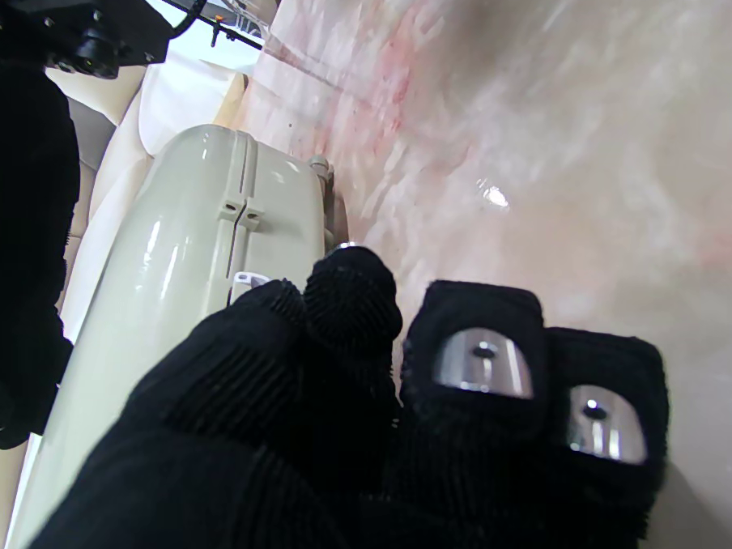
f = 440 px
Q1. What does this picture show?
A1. Black fabric-covered fingers, some with metal plates at the tips, are next to a glossy pale grey-green case on a shiny, marbled cream and pink surface.

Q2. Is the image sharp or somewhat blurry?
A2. Somewhat blurry

Q3. How far off is the spot at pixel (248, 217) from whoever took this picture (centimeters)?
A3. around 19 cm

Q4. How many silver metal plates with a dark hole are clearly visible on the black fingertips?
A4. Two

Q5. what is distance of the spot at pixel (730, 70) to the camera
Give it in centimeters.
A5. around 11 cm

